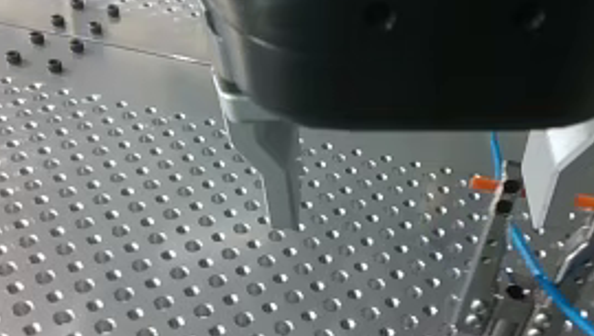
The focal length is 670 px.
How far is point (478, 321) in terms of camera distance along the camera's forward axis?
198 mm

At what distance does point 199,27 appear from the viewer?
0.549m

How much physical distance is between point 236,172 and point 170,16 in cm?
20.5

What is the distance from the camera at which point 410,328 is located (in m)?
0.334

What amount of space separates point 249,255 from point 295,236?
3.0 cm

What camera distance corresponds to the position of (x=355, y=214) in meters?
0.392

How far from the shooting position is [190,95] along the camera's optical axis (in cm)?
47.5

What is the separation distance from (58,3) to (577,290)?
1.617ft

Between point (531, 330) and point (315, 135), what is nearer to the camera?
point (531, 330)

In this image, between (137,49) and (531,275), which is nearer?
(531,275)

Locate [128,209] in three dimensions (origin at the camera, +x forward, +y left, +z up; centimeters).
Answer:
(38.3, 9.3, -2.3)

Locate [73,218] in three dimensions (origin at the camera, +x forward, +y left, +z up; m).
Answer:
(0.376, 0.120, -0.027)

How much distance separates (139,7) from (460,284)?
36.1 cm

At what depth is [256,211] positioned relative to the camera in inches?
15.29

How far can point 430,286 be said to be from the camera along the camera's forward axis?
0.351 metres

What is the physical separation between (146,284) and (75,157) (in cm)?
11.3

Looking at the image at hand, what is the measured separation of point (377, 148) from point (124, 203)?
0.535 ft

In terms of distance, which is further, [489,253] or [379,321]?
[379,321]

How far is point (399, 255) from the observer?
1.206ft

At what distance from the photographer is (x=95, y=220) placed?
376 millimetres

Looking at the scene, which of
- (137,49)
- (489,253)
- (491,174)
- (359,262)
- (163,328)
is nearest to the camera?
(489,253)

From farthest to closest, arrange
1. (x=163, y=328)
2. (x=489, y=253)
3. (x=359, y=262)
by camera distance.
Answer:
(x=359, y=262) > (x=163, y=328) > (x=489, y=253)

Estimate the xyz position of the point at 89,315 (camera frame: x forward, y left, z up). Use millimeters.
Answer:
(327, 97, -70)
